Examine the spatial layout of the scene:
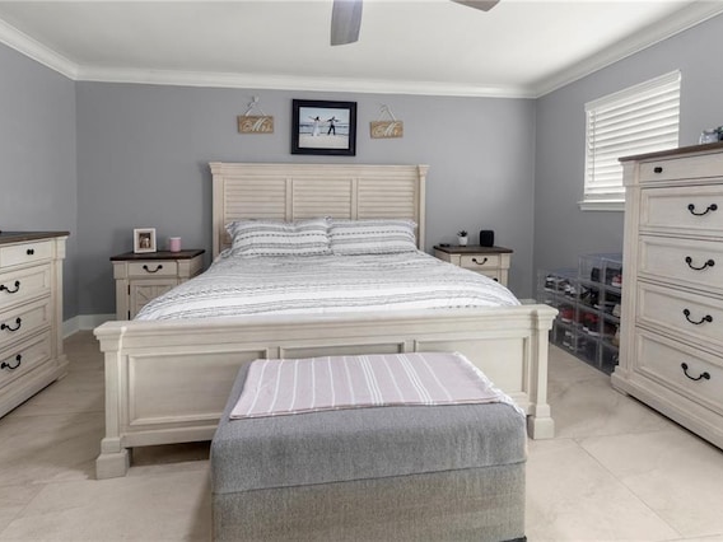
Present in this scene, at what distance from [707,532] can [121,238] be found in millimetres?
4263

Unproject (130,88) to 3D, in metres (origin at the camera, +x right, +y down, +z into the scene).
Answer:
(-1.97, -1.56, 4.02)

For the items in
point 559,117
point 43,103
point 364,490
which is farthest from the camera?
point 559,117

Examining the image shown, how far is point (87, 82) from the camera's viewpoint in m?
3.98

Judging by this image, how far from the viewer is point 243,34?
127 inches

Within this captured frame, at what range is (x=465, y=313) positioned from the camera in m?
2.11

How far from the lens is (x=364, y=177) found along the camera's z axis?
4306 mm

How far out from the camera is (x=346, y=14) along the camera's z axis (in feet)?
7.74

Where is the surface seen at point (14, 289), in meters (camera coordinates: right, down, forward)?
(-1.82, 0.10, 2.46)

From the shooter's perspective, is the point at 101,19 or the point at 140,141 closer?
the point at 101,19

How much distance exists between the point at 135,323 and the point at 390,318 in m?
1.04

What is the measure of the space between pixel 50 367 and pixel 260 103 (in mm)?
2650

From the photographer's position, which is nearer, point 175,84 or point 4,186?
point 4,186

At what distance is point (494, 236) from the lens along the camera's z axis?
462cm

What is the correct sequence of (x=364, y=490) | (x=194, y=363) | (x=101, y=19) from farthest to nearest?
(x=101, y=19)
(x=194, y=363)
(x=364, y=490)

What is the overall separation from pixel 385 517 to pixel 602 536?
767 mm

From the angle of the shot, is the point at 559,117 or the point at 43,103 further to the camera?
the point at 559,117

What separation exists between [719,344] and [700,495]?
70 cm

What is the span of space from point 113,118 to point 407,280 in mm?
3176

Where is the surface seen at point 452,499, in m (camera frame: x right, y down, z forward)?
(0.26, 0.67, 1.39)

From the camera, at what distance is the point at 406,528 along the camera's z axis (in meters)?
1.37

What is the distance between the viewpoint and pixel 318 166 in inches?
167

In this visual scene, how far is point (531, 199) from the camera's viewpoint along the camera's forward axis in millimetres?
4743
